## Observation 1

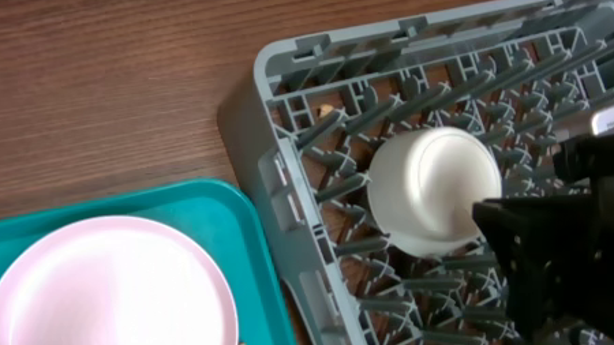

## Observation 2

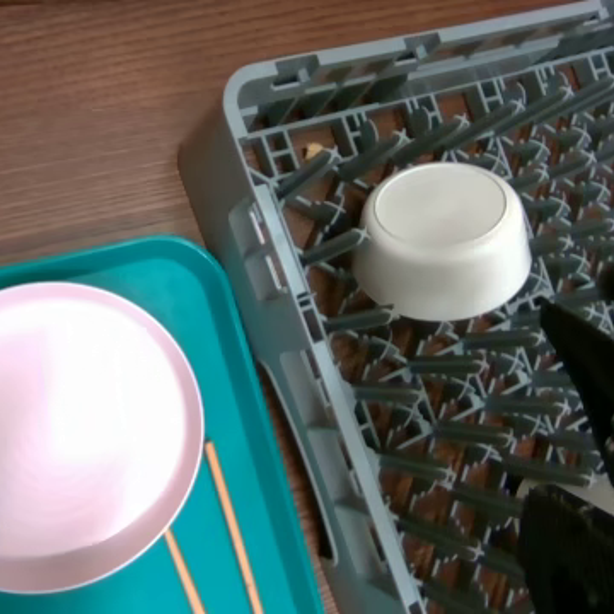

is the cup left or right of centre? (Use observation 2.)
Right

